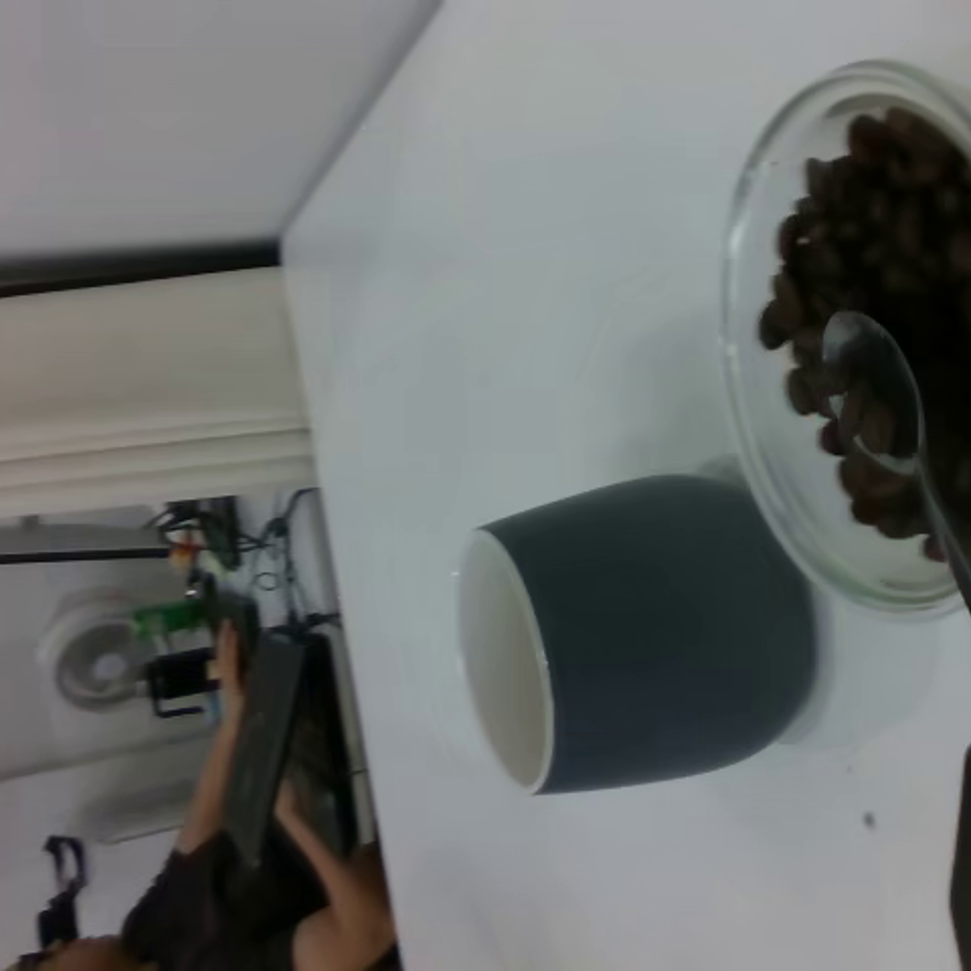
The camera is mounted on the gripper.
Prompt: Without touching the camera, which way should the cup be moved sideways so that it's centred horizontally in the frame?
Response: left

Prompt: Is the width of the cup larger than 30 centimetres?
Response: no

